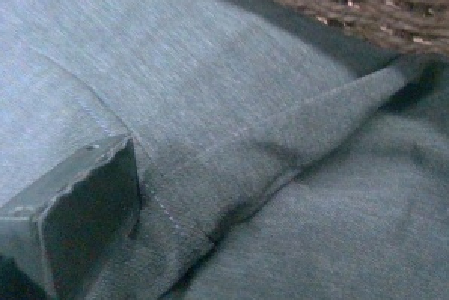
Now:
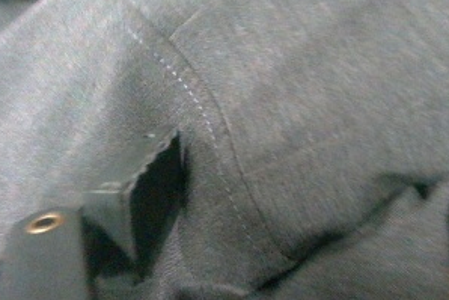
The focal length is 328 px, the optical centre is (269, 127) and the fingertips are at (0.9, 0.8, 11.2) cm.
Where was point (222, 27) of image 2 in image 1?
[130, 69]
